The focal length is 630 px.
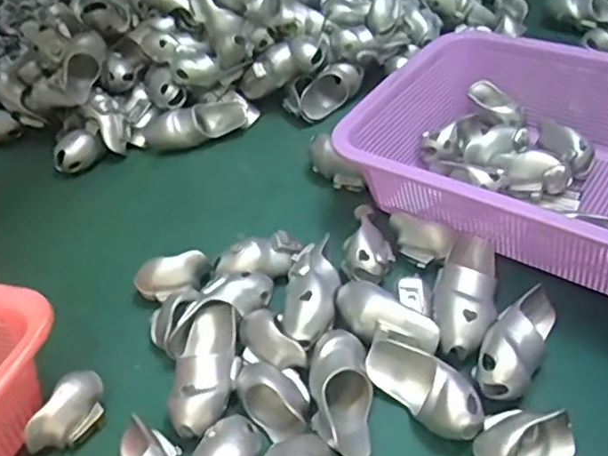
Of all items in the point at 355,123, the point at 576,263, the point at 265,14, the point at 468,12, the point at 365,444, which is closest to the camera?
the point at 365,444

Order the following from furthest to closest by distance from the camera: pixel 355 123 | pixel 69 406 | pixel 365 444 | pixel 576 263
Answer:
pixel 355 123 > pixel 576 263 > pixel 69 406 > pixel 365 444

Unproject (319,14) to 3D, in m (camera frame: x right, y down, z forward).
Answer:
(0.016, -0.216, 0.635)

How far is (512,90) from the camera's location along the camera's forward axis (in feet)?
1.92

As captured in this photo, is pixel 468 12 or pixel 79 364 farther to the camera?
pixel 468 12

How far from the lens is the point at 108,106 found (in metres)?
0.63

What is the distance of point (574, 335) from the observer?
0.43 metres

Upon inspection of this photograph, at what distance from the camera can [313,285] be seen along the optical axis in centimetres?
43.2

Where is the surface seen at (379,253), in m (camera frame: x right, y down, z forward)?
(0.055, 0.019, 0.461)

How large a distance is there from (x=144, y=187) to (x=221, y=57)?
148mm

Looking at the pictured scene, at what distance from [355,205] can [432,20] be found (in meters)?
0.26

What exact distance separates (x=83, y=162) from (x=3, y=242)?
0.10 meters

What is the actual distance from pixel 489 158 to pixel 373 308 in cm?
18.2

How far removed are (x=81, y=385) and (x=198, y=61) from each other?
0.33 metres

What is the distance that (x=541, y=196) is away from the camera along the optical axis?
514mm

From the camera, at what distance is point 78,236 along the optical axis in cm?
59.7

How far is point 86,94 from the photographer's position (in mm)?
629

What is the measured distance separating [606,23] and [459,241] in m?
0.40

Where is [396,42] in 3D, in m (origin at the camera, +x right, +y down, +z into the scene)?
(0.098, -0.196, 0.659)

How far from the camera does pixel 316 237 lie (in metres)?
0.53

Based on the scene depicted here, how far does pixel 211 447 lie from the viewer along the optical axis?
36.2 centimetres

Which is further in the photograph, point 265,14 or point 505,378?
point 265,14

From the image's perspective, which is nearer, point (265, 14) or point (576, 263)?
point (576, 263)
